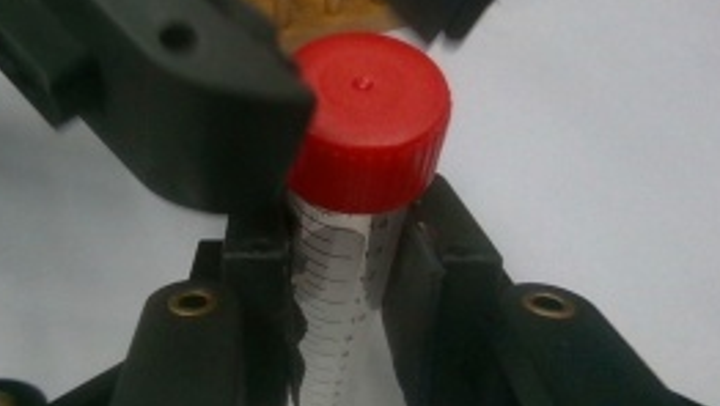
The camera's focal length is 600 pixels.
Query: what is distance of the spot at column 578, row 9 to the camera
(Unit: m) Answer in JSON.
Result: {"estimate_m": 0.380}
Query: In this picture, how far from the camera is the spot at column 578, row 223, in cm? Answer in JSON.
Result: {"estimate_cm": 27.7}
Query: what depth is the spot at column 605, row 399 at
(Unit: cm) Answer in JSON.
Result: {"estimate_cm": 5.9}
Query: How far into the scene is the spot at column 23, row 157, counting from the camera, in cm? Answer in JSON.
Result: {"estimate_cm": 28.3}
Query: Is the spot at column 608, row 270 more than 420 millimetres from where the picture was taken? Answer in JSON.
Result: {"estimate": false}
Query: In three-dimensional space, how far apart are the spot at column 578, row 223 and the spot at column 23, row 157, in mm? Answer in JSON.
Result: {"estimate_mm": 267}
